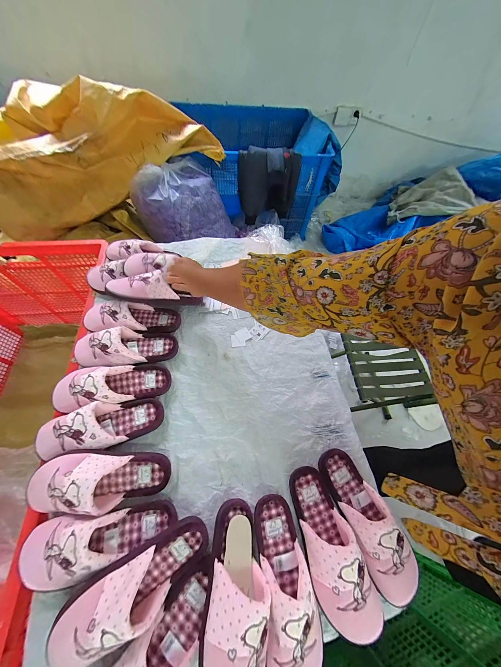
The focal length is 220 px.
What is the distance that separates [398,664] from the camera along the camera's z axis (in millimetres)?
462

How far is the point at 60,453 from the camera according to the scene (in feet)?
1.433

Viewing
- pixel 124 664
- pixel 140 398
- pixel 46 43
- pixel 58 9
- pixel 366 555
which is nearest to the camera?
pixel 124 664

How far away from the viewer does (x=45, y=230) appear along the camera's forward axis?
3.450 ft

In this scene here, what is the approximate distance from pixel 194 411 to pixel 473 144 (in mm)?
2489

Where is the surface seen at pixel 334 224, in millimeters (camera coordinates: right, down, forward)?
(609, -791, 1599)

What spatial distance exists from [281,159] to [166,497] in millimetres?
1391

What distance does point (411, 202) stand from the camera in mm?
1497

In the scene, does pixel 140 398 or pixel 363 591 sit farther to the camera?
pixel 140 398

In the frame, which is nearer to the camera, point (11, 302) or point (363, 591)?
point (363, 591)

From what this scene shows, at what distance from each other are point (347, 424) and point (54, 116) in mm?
1517

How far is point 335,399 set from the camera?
0.567m

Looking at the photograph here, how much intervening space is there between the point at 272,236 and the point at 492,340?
0.755 meters

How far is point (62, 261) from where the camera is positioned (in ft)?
2.623

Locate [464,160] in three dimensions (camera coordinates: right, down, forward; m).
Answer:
(1.578, -1.275, 1.633)

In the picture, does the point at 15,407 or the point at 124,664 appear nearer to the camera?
the point at 124,664

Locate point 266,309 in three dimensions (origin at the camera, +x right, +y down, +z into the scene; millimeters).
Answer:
(25, -36, 339)

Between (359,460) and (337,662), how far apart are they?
472mm

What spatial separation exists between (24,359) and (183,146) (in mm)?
1259

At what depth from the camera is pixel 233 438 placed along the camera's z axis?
0.516 m

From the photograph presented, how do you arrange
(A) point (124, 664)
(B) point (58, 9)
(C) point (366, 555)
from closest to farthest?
(A) point (124, 664) < (C) point (366, 555) < (B) point (58, 9)

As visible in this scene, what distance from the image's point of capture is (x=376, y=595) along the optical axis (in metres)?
0.390

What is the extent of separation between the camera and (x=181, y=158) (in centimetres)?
103.6
